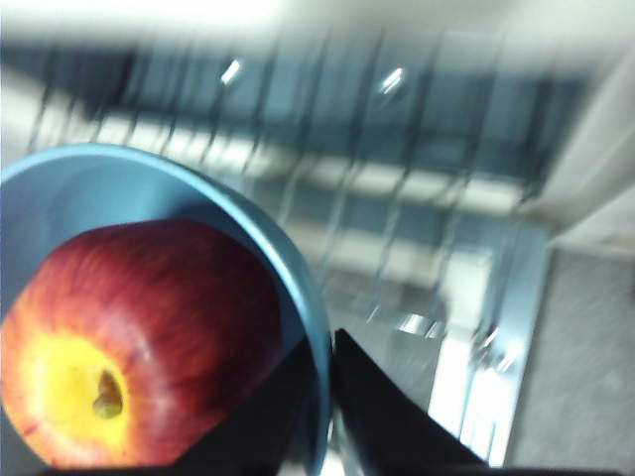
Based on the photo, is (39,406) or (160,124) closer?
(39,406)

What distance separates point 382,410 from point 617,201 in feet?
0.268

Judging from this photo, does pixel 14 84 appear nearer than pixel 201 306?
No

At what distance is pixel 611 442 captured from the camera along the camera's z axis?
8.08 inches

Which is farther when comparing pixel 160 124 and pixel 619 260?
pixel 160 124

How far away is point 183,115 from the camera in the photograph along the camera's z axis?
269mm

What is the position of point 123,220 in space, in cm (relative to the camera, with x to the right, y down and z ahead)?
(-6.9, -0.5, 15.3)

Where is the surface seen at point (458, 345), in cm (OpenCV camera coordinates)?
(6.9, 5.6, 23.2)

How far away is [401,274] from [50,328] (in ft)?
0.571

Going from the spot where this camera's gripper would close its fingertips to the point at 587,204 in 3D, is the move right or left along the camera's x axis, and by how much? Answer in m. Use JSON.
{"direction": "right", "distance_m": 0.083}

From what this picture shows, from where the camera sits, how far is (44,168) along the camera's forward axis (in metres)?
0.126

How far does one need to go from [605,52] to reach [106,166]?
13.5cm

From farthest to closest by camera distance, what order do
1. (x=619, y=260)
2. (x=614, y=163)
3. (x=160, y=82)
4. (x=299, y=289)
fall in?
(x=160, y=82) → (x=619, y=260) → (x=614, y=163) → (x=299, y=289)

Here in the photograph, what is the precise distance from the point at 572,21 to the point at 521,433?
189mm

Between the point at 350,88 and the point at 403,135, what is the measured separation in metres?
0.039

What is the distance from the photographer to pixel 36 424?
114mm

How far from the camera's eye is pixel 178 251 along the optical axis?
0.390 ft

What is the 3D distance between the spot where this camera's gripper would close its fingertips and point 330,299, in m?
0.135

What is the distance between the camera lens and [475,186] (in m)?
0.233

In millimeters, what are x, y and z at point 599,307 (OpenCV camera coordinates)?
(129, 34, 212)

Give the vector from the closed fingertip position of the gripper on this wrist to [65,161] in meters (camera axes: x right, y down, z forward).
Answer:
(-0.073, -0.051, 0.003)

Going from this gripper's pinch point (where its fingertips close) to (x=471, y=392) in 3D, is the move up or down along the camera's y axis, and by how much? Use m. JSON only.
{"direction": "down", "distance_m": 0.049}

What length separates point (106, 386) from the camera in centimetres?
11.0

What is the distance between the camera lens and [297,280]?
10.0 centimetres

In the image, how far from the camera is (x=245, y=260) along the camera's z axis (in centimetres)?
13.3

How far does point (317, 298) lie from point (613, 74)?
83mm

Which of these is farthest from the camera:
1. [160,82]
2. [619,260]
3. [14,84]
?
[160,82]
